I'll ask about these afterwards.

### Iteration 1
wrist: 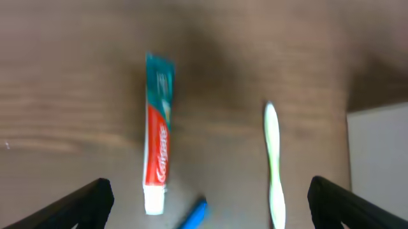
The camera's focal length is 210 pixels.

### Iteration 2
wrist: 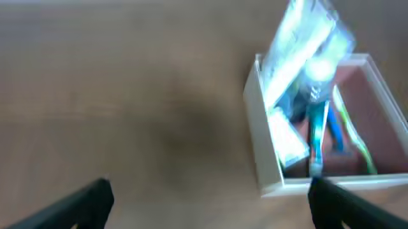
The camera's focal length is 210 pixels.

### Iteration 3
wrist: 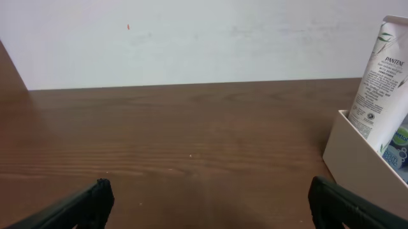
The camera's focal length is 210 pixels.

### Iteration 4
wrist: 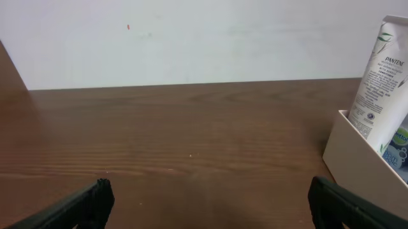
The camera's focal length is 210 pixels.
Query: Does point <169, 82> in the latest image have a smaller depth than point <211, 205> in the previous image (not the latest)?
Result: no
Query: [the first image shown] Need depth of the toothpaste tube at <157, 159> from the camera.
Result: 18.6 centimeters
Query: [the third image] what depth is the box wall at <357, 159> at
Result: 24.2 centimeters
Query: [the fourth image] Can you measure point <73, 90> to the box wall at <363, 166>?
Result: 71.4 centimeters
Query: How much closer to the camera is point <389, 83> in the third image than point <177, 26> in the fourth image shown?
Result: 31.7 centimeters
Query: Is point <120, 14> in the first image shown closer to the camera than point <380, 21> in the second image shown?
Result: yes
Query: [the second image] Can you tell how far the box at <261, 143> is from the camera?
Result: 30.4 centimeters
